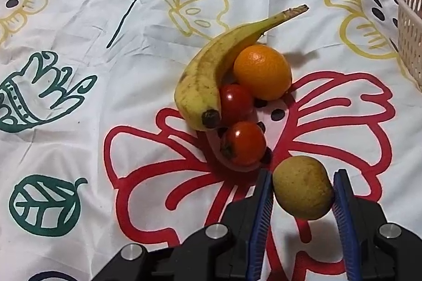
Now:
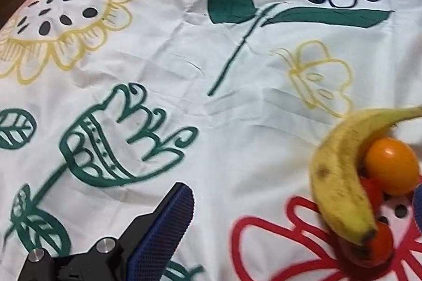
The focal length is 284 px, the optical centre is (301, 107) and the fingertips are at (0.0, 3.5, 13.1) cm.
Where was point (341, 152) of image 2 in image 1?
[203, 60]
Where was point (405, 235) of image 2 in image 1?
[282, 136]
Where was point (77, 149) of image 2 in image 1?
out of view
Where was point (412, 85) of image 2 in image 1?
[288, 3]
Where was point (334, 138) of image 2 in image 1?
[200, 52]
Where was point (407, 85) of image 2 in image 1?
[283, 4]
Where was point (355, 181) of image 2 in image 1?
[208, 78]
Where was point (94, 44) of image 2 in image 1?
[16, 28]
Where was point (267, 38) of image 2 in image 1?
out of view
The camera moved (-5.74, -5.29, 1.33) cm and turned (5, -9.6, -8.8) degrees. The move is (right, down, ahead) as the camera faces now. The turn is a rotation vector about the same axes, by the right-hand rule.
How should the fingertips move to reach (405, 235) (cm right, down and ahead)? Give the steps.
In image 1: (282, 136)
Lens distortion: too large to triangulate
Estimated depth ~ 17.3 cm
Right of the camera ~ 7.2 cm
Down from the camera ~ 8.9 cm
From the fingertips = (right, down, depth) - fingertips = (7.2, 8.9, 17.3) - (0.0, 3.5, 13.1) = (7.2, 5.4, 4.2) cm
Would closing now pinch that exact spot? no
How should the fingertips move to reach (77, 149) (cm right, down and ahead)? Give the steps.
In image 1: out of view, so can't triangulate
Estimated depth ~ 15.0 cm
Right of the camera ~ -15.5 cm
Down from the camera ~ 2.9 cm
From the fingertips = (right, down, depth) - fingertips = (-15.5, 2.9, 15.0) - (0.0, 3.5, 13.1) = (-15.5, -0.6, 1.9) cm
Would closing now pinch that exact spot? no
